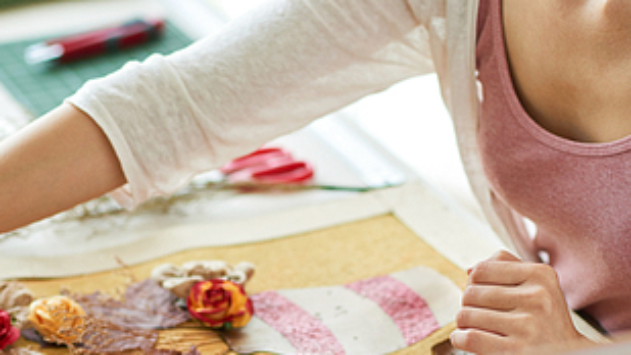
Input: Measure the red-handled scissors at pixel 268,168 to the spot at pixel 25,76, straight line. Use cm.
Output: 43 cm.
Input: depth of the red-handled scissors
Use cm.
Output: 153 cm.
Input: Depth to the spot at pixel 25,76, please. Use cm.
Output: 182 cm.
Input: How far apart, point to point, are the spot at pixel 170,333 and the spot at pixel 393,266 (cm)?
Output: 23 cm.
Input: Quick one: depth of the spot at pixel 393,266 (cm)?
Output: 133 cm.
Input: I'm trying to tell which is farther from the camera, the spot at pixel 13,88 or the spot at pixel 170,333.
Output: The spot at pixel 13,88.
